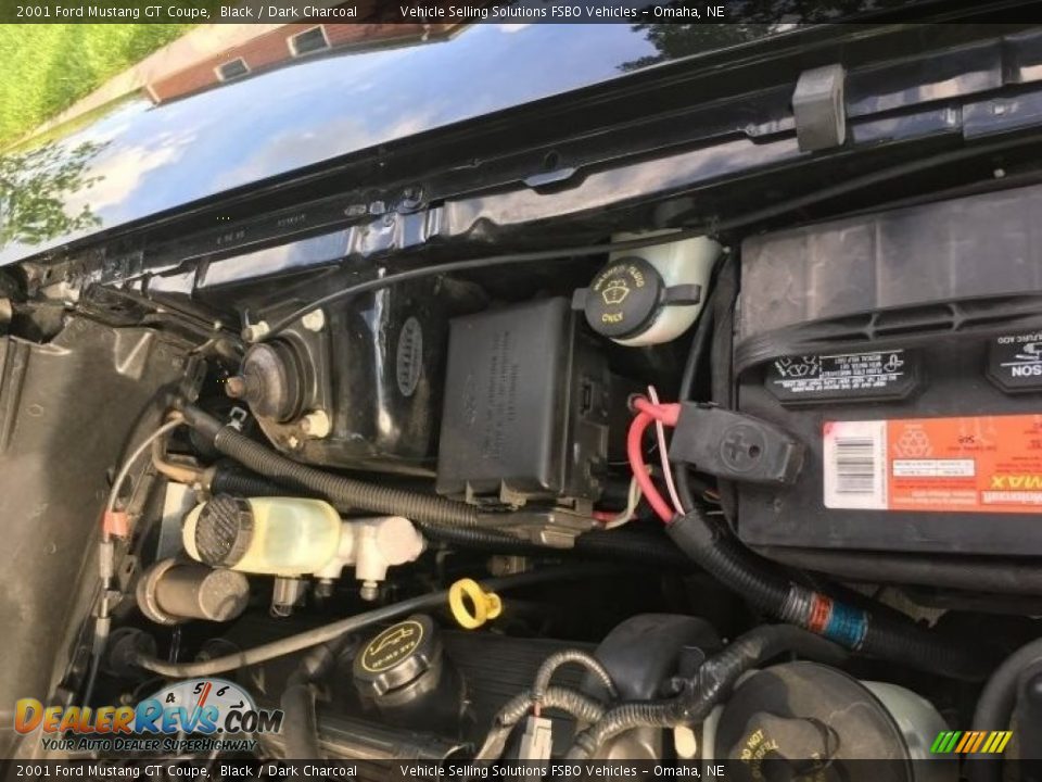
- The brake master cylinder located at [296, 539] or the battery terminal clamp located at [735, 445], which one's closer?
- Going with the battery terminal clamp.
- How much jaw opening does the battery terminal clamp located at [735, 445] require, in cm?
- I'd put it at 4.2 cm.
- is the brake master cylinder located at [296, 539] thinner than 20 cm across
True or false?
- true
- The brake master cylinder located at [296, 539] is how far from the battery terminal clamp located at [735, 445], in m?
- It comes to 0.368 m.
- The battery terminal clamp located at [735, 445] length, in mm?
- Maybe 86 mm.
